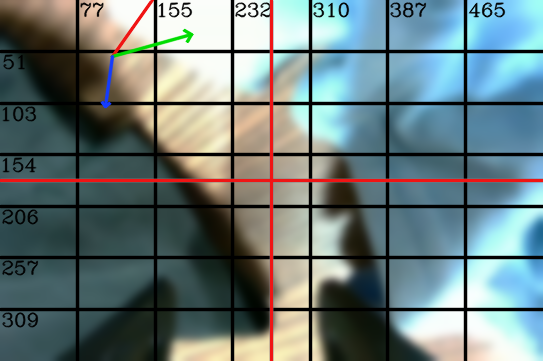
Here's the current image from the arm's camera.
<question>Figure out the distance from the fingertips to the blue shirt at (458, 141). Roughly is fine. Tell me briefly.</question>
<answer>The gap is 7 cm.</answer>
